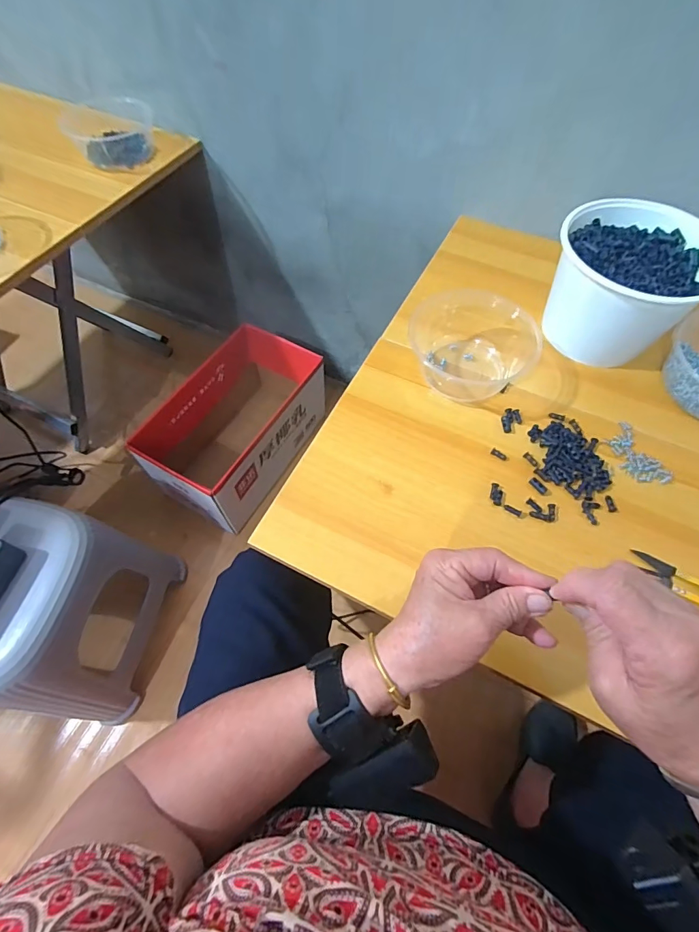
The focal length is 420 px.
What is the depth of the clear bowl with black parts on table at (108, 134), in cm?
68.5
